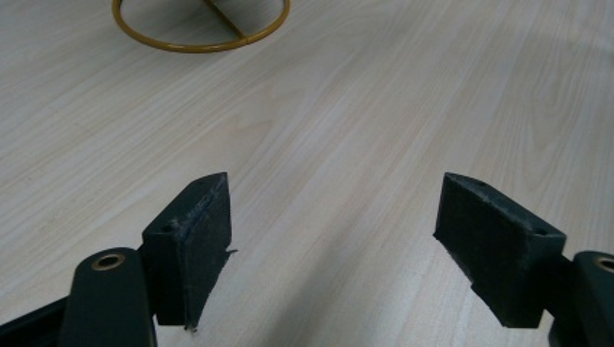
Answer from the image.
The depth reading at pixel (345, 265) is 168 millimetres.
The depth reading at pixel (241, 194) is 188 millimetres.
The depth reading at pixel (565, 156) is 222 millimetres.
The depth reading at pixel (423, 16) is 315 millimetres.
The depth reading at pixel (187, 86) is 236 millimetres.
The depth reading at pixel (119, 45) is 257 millimetres.
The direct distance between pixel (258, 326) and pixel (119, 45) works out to 247 millimetres.
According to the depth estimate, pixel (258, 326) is 149 millimetres from the camera.
